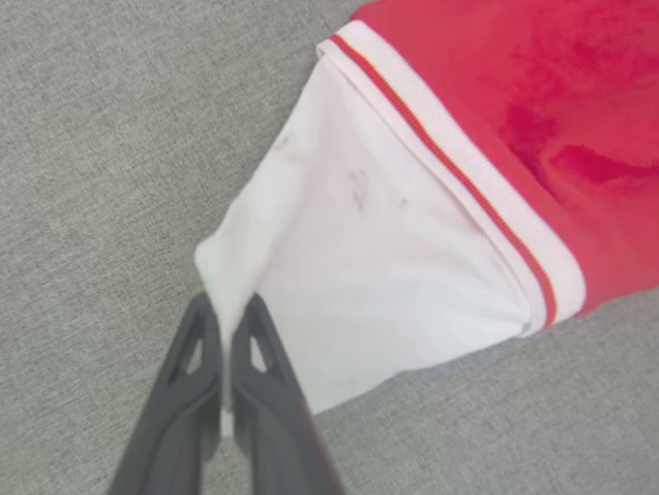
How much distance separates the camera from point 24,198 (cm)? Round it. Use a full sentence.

From the look of it, point 24,198 is 17 centimeters from the camera.

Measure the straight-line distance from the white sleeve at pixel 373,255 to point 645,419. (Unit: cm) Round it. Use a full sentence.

The distance of the white sleeve at pixel 373,255 from point 645,419 is about 12 centimeters.

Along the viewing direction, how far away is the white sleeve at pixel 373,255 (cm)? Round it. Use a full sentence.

The white sleeve at pixel 373,255 sits 17 centimeters from the camera.

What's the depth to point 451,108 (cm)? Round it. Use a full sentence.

From the viewpoint of this photo, point 451,108 is 18 centimeters away.

